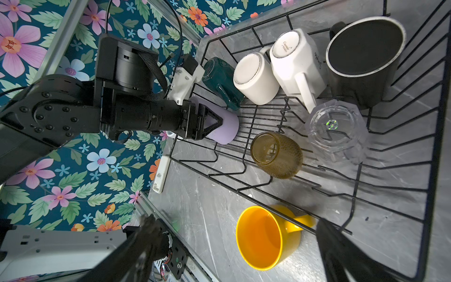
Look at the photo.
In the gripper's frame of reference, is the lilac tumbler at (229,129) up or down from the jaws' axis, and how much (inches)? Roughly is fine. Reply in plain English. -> For the arm to point straight at the lilac tumbler at (229,129), its up/down shift in the tool frame is 3 in down.
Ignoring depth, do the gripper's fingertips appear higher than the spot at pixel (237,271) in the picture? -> Yes.
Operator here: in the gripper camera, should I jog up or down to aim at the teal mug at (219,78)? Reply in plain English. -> To be aimed dead at the teal mug at (219,78), I should move in my camera view up.
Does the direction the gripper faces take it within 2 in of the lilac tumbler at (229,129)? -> no
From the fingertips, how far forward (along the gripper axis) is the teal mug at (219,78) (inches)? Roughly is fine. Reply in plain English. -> The fingertips would draw level with the teal mug at (219,78) after a forward move of 13 in.
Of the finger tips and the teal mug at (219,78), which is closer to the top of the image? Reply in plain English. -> The teal mug at (219,78) is closer to the top edge than the finger tips.
